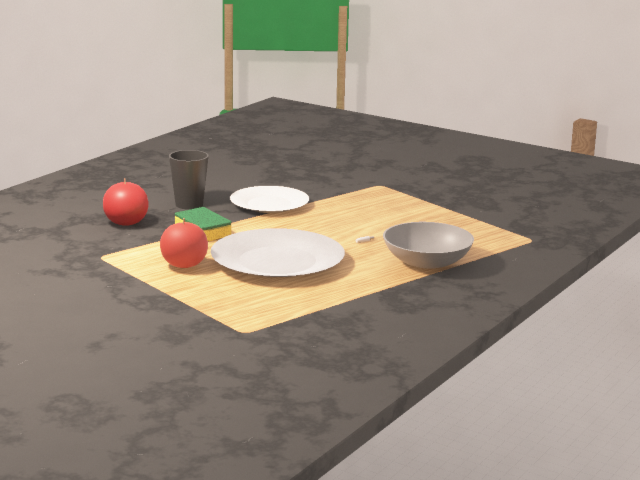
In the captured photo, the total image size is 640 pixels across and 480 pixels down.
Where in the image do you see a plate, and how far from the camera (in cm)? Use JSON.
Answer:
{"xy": [277, 252], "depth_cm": 230.7}

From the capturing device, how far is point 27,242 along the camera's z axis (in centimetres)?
233.8

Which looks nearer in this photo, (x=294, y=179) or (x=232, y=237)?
(x=232, y=237)

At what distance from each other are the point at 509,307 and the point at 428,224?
0.943 ft

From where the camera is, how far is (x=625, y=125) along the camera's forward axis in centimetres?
501.5

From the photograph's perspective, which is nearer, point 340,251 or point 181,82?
point 340,251

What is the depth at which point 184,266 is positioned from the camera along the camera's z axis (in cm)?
222.2

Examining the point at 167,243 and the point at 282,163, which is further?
the point at 282,163

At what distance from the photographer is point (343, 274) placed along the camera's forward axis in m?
2.230

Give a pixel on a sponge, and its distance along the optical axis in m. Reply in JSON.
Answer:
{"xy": [206, 222], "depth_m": 2.368}

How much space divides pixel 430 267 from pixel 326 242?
0.192 meters

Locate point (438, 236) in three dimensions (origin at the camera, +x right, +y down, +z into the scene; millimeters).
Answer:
(203, -6, 2341)

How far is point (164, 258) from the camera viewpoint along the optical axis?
7.318ft

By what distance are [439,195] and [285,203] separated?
1.002ft

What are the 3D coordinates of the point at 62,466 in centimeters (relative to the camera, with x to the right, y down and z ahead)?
(-30.8, 27.1, 162.9)

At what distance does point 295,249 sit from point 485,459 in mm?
1239

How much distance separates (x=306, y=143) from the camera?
294.3 centimetres

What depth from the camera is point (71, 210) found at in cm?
249.9

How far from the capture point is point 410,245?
233.1 cm
